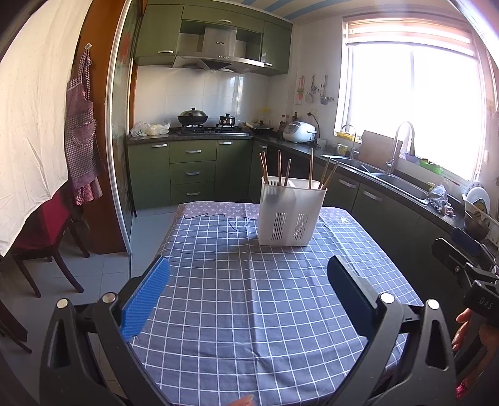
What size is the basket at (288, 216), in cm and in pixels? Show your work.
Physical span ≈ 16.8 cm
Edges: (288, 245), (295, 178)
Span in the image = sqrt((295 - 288)^2 + (245 - 178)^2) = 67 px
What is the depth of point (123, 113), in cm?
131.4
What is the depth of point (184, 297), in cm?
30.6
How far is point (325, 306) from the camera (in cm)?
30.7
